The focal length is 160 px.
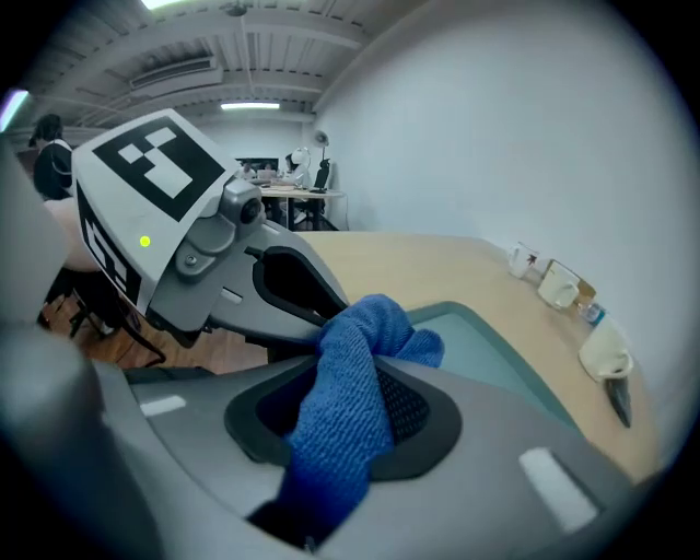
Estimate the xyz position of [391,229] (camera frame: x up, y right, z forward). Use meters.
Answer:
(0.430, 0.415, 1.502)

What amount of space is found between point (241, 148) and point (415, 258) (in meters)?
5.108

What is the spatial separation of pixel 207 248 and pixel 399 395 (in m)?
0.121

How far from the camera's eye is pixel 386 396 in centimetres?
7.5

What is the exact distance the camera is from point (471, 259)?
1.335 feet

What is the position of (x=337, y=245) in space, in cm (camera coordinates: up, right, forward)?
(6.1, -2.0, 34.2)

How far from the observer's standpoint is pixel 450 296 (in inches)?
9.44

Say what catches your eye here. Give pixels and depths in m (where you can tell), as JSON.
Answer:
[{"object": "cloth", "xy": [348, 405], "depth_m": 0.066}, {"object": "tray", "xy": [498, 360]}]

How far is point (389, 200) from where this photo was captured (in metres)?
1.455

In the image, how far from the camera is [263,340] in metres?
0.090

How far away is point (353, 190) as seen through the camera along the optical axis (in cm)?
203.3

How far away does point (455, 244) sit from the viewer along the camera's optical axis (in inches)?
19.96

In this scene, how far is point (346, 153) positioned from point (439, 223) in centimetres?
188.9

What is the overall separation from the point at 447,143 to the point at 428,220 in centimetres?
54.4

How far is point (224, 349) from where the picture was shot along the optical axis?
30.12 inches

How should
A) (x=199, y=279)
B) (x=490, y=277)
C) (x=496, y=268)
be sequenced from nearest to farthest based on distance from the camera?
(x=199, y=279) → (x=490, y=277) → (x=496, y=268)

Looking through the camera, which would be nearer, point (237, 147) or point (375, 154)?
point (375, 154)

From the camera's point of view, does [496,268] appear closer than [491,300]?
No
